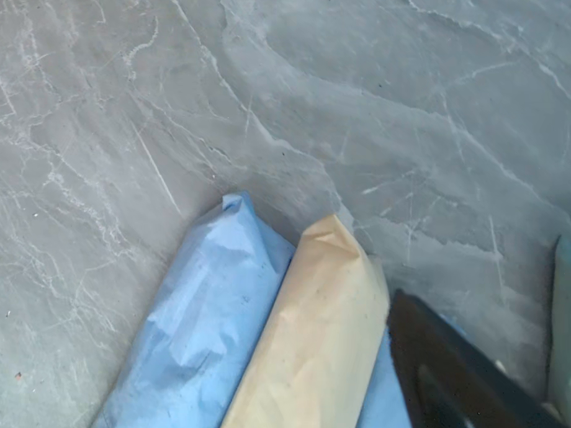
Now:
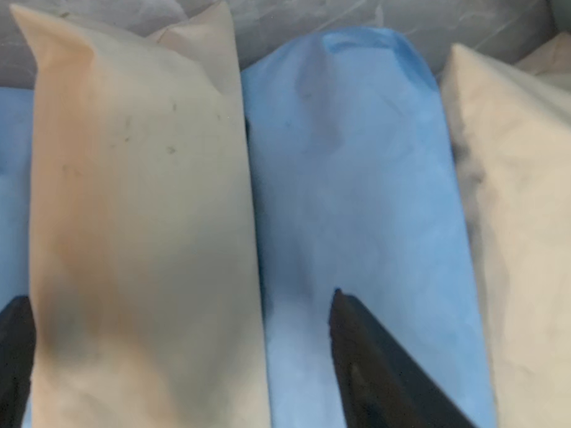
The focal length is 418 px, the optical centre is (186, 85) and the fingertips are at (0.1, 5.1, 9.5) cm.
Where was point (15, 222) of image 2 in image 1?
[270, 295]
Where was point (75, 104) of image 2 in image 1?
[336, 269]
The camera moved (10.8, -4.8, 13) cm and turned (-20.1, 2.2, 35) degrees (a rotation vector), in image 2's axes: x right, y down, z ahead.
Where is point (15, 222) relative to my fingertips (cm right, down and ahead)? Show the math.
Match in image 1: (270, 295)
Lens distortion: small
Corrected for the turn = (270, 295) rotated by (20.1, -2.2, -35) degrees = (303, 69)
Disparity in x = 303 - 15 = 288 px
Pixels from centre = 303 - 186 = 117 px
Depth = (focal length * move right - pixels from centre * move ahead) / disparity = (418 * 10.8 - 117 * 13) / 288 = (4514.4 - 1521) / 288 = 2993.4 / 288 = 10.4 cm
Right of the camera: about -4.2 cm
Down from the camera: about 3.2 cm
From the fingertips = (right, down, depth) - fingertips = (-4.2, 3.2, 10.4) - (0.1, 5.1, 9.5) = (-4.3, -1.9, 0.9) cm
Between the fingers? no
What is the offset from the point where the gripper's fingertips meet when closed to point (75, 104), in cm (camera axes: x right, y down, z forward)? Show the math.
Match in image 1: (336, 269)
Lens distortion: small
Corrected for the turn = (336, 269) rotated by (20.1, -2.2, -35) degrees = (344, 14)
Disparity in x = 344 - 75 = 269 px
Pixels from centre = 344 - 186 = 158 px
Depth = (focal length * move right - pixels from centre * move ahead) / disparity = (418 * 10.8 - 158 * 13) / 269 = (4514.4 - 2054) / 269 = 2460.4 / 269 = 9.1 cm
Right of the camera = (x - centre x) * depth / focal length = (75 - 186) * 9.1 / 418 = -2.4 cm
Down from the camera = (y - centre y) * depth / focal length = (104 - 85) * 9.1 / 418 = 0.4 cm
From the fingertips = (right, down, depth) - fingertips = (-2.4, 0.4, 9.1) - (0.1, 5.1, 9.5) = (-2.5, -4.7, -0.4) cm
Between the fingers? no
